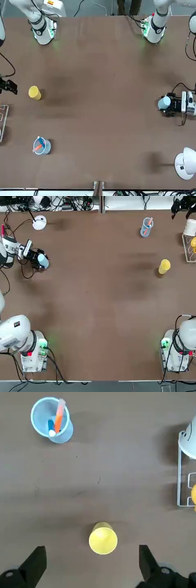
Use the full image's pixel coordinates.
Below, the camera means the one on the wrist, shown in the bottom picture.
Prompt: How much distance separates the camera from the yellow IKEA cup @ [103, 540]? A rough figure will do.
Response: 0.45 m

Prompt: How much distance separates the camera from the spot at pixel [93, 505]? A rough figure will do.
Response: 0.49 m

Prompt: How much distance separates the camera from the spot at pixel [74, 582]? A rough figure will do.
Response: 0.52 m

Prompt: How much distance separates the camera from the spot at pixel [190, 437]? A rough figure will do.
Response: 0.35 m

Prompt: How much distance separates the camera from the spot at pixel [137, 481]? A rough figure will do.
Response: 0.48 m

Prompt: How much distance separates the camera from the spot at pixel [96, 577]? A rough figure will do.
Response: 0.52 m

